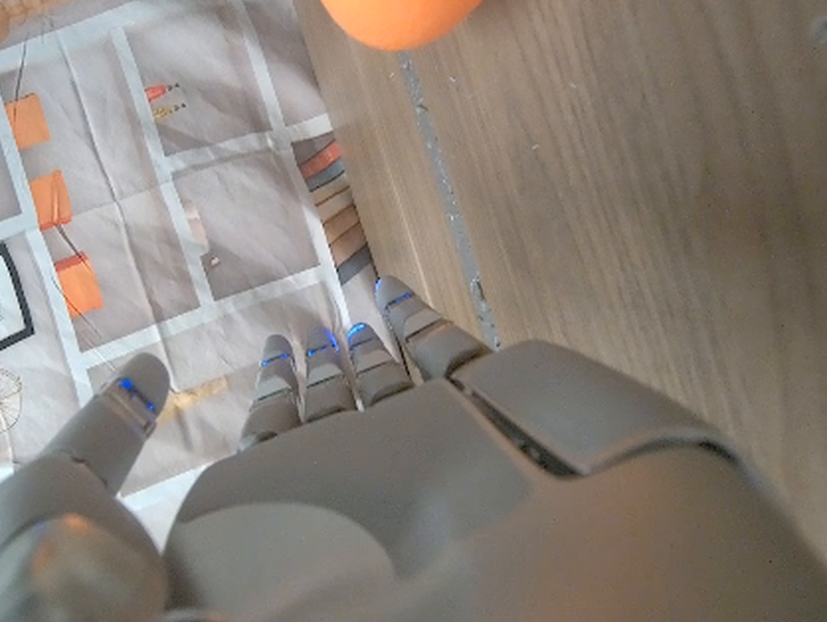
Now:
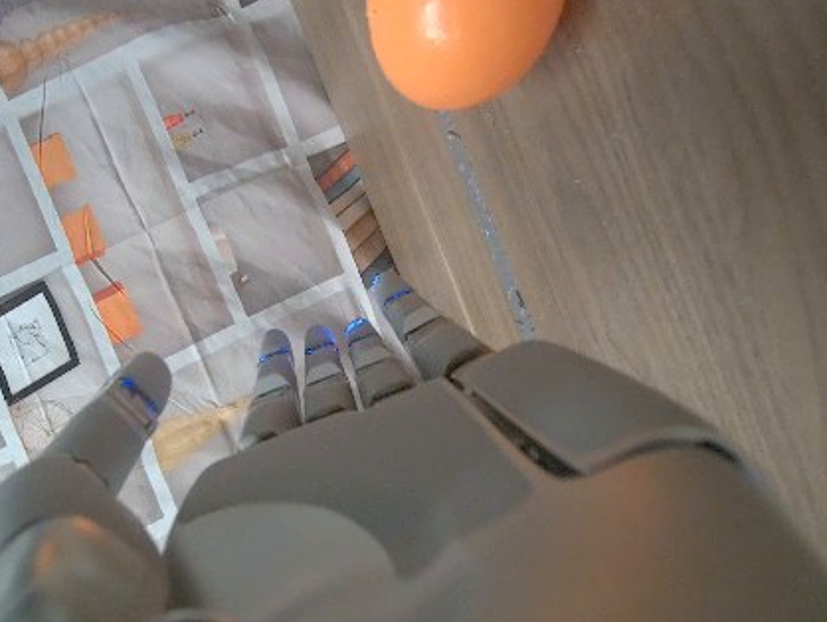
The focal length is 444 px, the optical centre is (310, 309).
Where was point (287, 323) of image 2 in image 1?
[256, 312]
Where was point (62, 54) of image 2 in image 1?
[46, 13]
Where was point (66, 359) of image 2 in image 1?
[20, 327]
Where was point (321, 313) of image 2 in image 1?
[291, 305]
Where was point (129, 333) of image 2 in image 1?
[89, 307]
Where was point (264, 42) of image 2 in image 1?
[256, 21]
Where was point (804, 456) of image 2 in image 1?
[762, 469]
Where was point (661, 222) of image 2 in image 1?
[617, 187]
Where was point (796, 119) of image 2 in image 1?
[765, 34]
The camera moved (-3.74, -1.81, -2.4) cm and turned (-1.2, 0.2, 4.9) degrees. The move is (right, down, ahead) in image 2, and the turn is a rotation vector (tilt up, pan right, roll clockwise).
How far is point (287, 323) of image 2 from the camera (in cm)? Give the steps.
Same point in image 1: (256, 312)
Lens distortion: small
Corrected for the turn = (256, 312) rotated by (1.2, -0.2, -4.9) degrees = (254, 307)
Shift in x = 254 - 287 = -33 px
Pixels from centre = 254 - 310 = -56 px
Depth = (focal length * move right - pixels from centre * move ahead) / shift = (444 * (-3.74) - (-56) * (-2.4)) / (-33) = (-1660.56 - 134.4) / (-33) = -1794.96 / (-33) = 54.4 cm
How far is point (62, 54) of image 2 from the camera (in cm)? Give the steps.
Same point in image 1: (46, 13)
Lens distortion: small, but non-square pixels can throw off triangulation
Estimated depth ~ 53.2 cm
